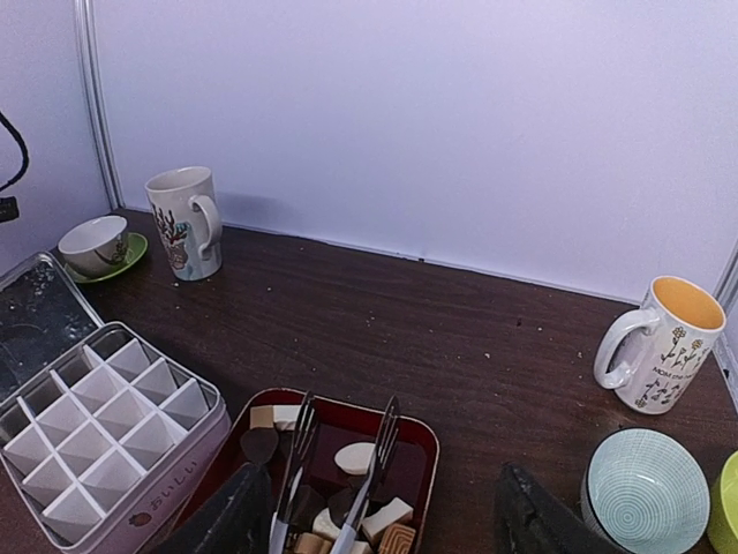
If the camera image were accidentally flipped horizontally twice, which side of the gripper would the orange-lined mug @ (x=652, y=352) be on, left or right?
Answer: Right.
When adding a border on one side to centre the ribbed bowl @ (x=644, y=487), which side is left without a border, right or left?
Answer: Left.
